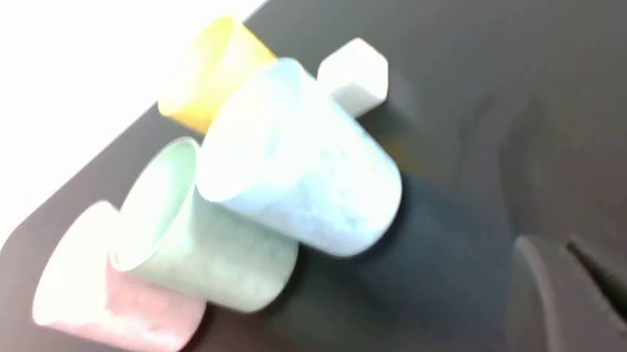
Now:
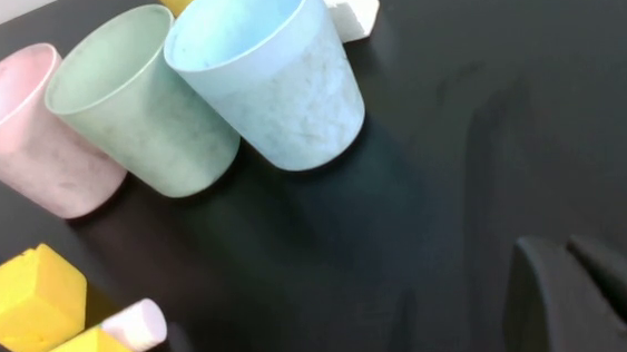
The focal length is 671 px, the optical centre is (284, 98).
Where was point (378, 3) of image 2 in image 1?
[386, 62]
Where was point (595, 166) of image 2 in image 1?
[624, 172]
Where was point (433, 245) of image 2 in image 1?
[498, 294]
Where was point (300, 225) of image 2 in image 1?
[372, 307]
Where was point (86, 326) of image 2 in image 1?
out of view
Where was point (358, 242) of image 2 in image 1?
[429, 310]
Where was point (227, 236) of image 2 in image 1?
[311, 336]
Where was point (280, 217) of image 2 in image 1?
[352, 304]
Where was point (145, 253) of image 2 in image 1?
out of view
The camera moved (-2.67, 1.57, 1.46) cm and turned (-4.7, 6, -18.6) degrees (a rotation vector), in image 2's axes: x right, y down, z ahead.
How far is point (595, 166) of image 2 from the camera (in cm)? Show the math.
Same point in image 1: (624, 172)
Lens distortion: small
With the camera's turn undone = (624, 172) rotated by (4.7, -6, 18.6) degrees = (508, 203)
Disparity in x = 508 - 595 = -87 px
Pixels from centre = 508 - 284 = 224 px
Depth = (focal length * move right - pixels from centre * move ahead) / disparity = (671 * (-2.67) - 224 * 1.46) / (-87) = (-1791.57 - 327.04) / (-87) = -2118.61 / (-87) = 24.4 cm
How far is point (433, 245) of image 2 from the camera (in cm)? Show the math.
Same point in image 1: (498, 294)
Lens distortion: small
With the camera's turn undone = (498, 294) rotated by (4.7, -6, 18.6) degrees = (359, 277)
Disparity in x = 359 - 433 = -74 px
Pixels from centre = 359 - 284 = 75 px
Depth = (focal length * move right - pixels from centre * move ahead) / disparity = (671 * (-2.67) - 75 * 1.46) / (-74) = (-1791.57 - 109.5) / (-74) = -1901.07 / (-74) = 25.7 cm
